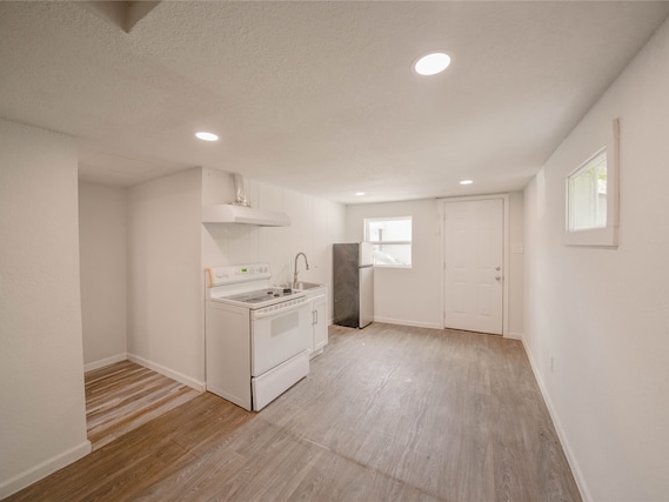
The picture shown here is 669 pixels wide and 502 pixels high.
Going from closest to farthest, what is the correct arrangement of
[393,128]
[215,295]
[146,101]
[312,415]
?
1. [146,101]
2. [393,128]
3. [312,415]
4. [215,295]

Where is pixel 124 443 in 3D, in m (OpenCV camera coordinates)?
(-1.64, 1.50, 1.99)

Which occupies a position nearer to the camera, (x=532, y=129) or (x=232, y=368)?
(x=532, y=129)

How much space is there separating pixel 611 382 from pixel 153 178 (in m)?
4.27

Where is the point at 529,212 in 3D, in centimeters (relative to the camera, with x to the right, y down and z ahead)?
(264, -52, 345)

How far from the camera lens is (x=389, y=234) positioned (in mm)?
5139

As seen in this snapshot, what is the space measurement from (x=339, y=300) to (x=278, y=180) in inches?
98.4

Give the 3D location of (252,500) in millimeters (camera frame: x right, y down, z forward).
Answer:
(-494, 1492, 1530)

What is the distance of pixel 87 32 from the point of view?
97 centimetres

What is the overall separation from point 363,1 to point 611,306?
1725mm

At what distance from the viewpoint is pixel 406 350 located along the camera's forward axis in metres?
3.64

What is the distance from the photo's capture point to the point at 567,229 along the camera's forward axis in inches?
74.2

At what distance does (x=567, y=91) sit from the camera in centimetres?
133

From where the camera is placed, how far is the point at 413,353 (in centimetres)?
356

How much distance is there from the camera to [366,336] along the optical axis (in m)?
4.22

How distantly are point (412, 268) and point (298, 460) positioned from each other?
3605 mm

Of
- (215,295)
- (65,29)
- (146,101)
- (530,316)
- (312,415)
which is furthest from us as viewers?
(530,316)

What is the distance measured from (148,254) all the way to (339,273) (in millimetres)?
2910

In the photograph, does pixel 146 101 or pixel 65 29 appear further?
pixel 146 101

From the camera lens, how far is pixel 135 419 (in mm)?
2268

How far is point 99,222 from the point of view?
128 inches

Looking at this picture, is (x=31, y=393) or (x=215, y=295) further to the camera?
(x=215, y=295)

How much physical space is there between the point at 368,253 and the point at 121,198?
3.86m
